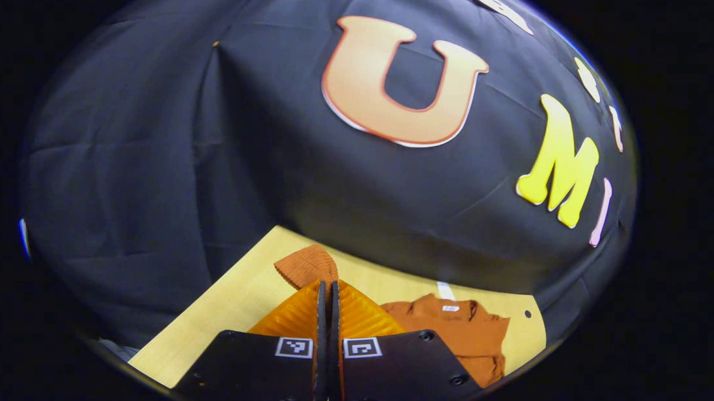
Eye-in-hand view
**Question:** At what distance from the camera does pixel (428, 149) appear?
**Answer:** 13.9 in.

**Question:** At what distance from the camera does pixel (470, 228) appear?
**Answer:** 14.7 in.

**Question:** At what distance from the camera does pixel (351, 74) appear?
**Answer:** 12.7 in.

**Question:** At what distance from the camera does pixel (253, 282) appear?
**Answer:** 12.8 in.

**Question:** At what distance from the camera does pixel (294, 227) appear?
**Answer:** 19.5 in.

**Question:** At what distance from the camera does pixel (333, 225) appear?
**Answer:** 17.7 in.

